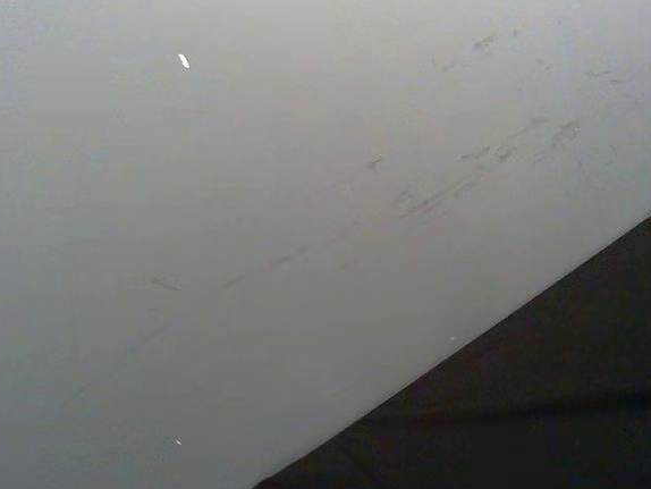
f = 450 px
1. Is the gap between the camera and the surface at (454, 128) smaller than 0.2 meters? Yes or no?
no
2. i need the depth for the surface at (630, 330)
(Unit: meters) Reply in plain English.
Along the camera's viewing axis, the surface at (630, 330) is 0.416 meters out.
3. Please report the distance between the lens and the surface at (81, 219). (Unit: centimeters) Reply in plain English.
The camera sees the surface at (81, 219) at a depth of 35.5 centimeters.
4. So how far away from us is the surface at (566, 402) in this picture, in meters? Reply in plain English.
From the lens, the surface at (566, 402) is about 0.378 meters away.
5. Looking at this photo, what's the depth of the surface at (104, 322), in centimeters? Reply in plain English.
From the lens, the surface at (104, 322) is about 37.5 centimeters away.
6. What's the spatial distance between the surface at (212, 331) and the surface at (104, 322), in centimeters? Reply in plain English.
The vector from the surface at (212, 331) to the surface at (104, 322) has a length of 9.0 centimeters.
